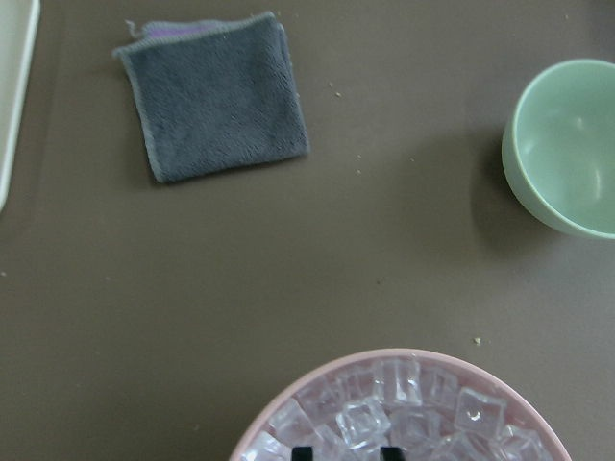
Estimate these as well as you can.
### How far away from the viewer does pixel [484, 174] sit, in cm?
36.7 centimeters, roughly.

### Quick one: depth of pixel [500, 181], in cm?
It's roughly 36.7 centimeters from the lens.

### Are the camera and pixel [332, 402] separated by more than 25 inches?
No

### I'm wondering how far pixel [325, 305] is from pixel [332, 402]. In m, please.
It comes to 0.089 meters.

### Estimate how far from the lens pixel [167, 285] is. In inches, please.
Depth: 13.0 inches.

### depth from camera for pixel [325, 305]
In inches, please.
It's 13.2 inches away.

